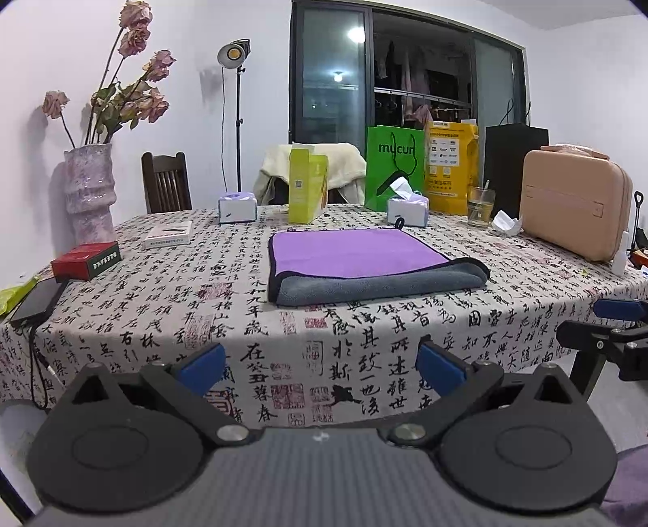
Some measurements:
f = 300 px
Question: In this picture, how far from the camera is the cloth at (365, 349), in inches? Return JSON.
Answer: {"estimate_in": 11.8}

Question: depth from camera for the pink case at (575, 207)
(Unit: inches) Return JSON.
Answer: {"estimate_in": 19.8}

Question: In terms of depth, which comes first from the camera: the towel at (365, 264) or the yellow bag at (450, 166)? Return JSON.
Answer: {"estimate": "towel"}

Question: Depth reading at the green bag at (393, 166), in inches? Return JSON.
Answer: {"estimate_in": 34.4}

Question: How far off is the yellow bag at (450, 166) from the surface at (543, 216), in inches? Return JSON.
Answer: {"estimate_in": 14.4}

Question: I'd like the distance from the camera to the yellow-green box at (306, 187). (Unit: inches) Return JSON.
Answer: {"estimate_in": 27.4}

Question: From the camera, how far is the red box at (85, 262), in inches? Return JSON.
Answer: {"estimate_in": 14.9}

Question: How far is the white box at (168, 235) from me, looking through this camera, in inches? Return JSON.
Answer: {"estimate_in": 22.1}

